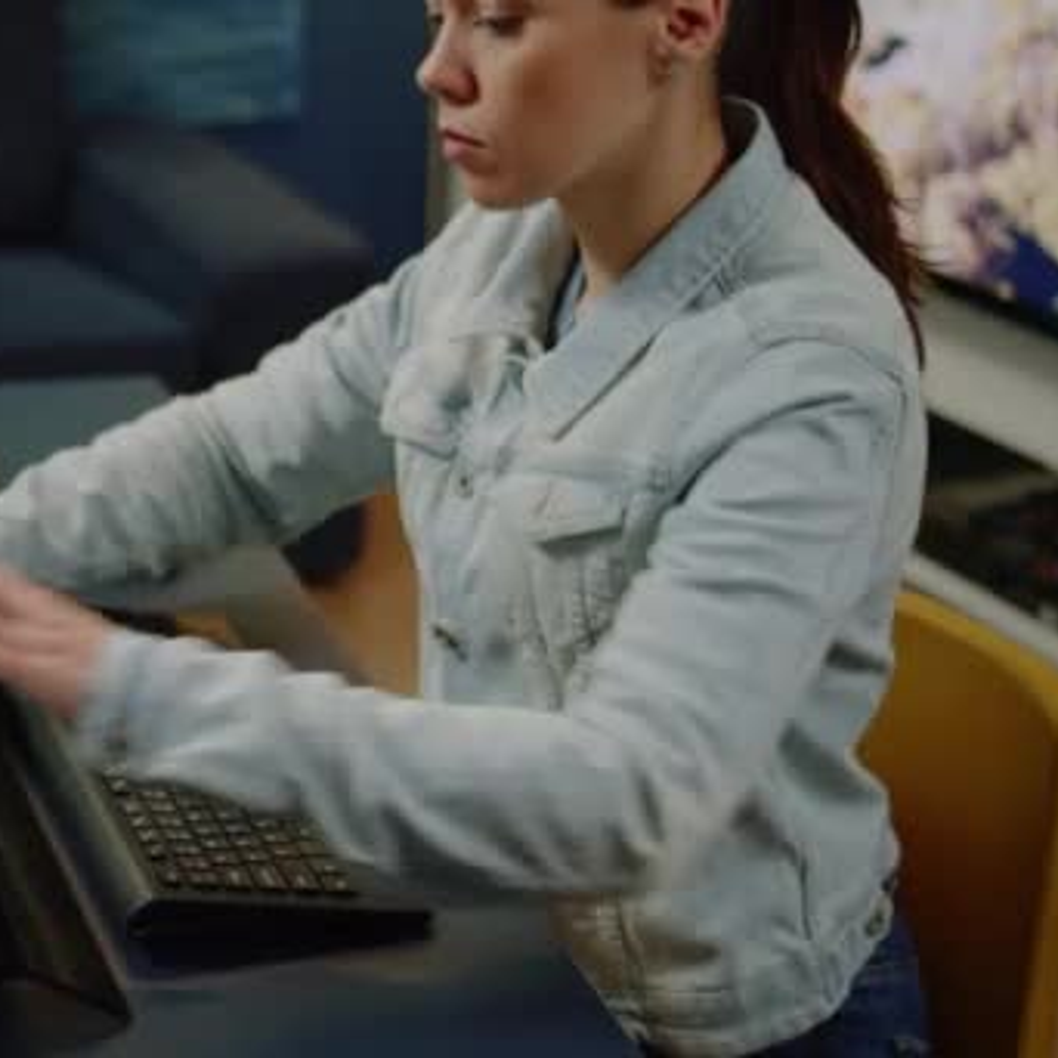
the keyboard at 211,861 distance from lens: 2.01 metres
